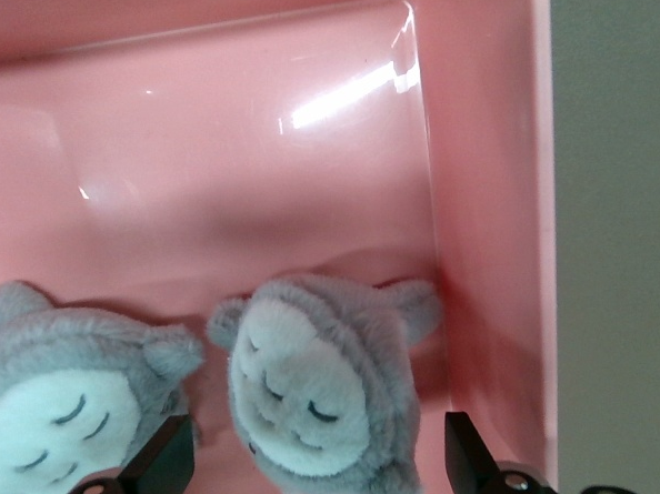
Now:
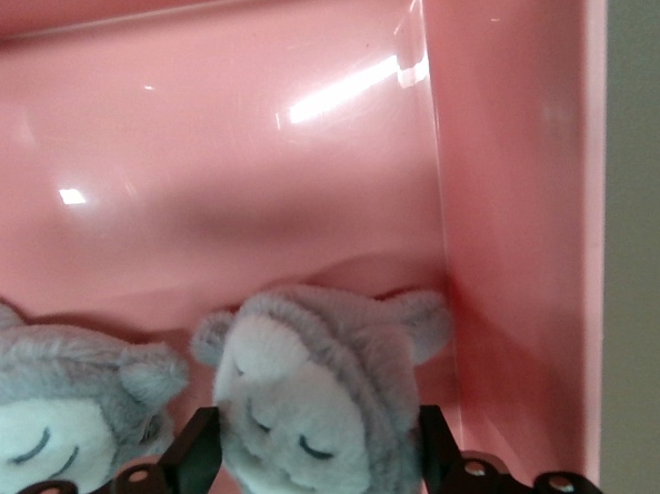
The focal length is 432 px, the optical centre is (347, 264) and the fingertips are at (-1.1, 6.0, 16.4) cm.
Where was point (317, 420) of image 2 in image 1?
[324, 387]
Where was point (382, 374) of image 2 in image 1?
[380, 349]
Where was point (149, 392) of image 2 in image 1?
[169, 367]
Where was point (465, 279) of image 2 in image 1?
[452, 270]
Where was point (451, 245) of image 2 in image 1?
[441, 240]
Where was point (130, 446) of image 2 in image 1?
[152, 416]
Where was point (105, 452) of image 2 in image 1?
[131, 419]
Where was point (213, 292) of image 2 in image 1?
[226, 281]
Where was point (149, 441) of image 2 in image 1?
[168, 413]
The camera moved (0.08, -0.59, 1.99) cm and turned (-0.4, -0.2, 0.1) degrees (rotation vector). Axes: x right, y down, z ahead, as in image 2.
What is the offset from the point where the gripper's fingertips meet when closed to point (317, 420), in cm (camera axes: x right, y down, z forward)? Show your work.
Match in image 1: (324, 387)
Lens distortion: small
Corrected for the turn = (324, 387) rotated by (0.4, 0.2, -0.1) degrees = (326, 384)
Disparity in y = 384 - 420 = -36 px
Pixels from centre = 384 - 264 = 120 px
Depth = (focal length * move down - pixels from centre * move ahead) / disparity = (432 * (-0.59) - 120 * 1.99) / (-36) = (-254.88 - 238.8) / (-36) = -493.68 / (-36) = 13.7 cm
Right of the camera = (x - centre x) * depth / focal length = (317 - 347) * 13.7 / 432 = -1.0 cm
Down from the camera = (y - centre y) * depth / focal length = (420 - 264) * 13.7 / 432 = 4.9 cm
Offset = (right, down, depth) - fingertips = (-1.0, 4.9, 13.7) - (-1.1, 6.0, 16.4) = (0.1, -1.1, -2.7) cm
Between the fingers? maybe
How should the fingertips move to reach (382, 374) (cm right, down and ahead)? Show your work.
Match in image 1: (380, 349)
Lens distortion: small
Corrected for the turn = (380, 349) rotated by (0.4, 0.2, -0.1) degrees = (382, 346)
Disparity in y = 346 - 374 = -28 px
Pixels from centre = 346 - 264 = 82 px
Depth = (focal length * move down - pixels from centre * move ahead) / disparity = (432 * (-0.59) - 82 * 1.99) / (-28) = (-254.88 - 163.18) / (-28) = -418.06 / (-28) = 14.9 cm
Right of the camera = (x - centre x) * depth / focal length = (382 - 347) * 14.9 / 432 = 1.2 cm
Down from the camera = (y - centre y) * depth / focal length = (374 - 264) * 14.9 / 432 = 3.8 cm
Offset = (right, down, depth) - fingertips = (1.2, 3.8, 14.9) - (-1.1, 6.0, 16.4) = (2.3, -2.2, -1.5) cm
Between the fingers? no
